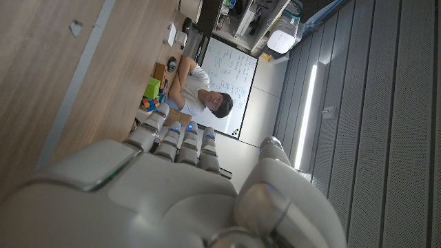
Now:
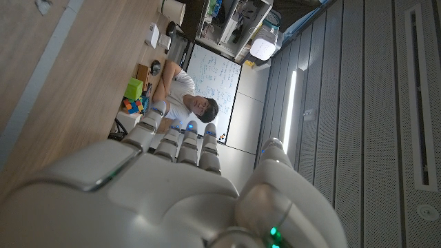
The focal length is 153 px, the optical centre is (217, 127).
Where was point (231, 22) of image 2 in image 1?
[248, 13]
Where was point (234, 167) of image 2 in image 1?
[247, 162]
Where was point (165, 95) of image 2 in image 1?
[180, 90]
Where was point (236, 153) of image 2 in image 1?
[249, 148]
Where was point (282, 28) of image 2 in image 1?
[304, 18]
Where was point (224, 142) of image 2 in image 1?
[237, 138]
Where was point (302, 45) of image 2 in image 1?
[324, 37]
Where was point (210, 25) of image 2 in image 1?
[226, 17]
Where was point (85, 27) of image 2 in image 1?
[110, 40]
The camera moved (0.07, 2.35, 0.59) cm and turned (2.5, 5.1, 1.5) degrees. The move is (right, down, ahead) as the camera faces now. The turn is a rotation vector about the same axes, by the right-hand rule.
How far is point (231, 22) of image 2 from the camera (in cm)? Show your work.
Same point in image 1: (248, 13)
Lens distortion: small, but non-square pixels can throw off triangulation
Estimated depth ≈ 197.6 cm
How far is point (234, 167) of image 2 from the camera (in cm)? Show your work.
Same point in image 1: (247, 162)
Lens distortion: small
Corrected for the turn = (247, 162) rotated by (-2.5, -5.1, -1.5) degrees = (234, 168)
Parallax in y = 168 − 167 = 1 px, too small to triangulate
Estimated depth ≈ 235.6 cm
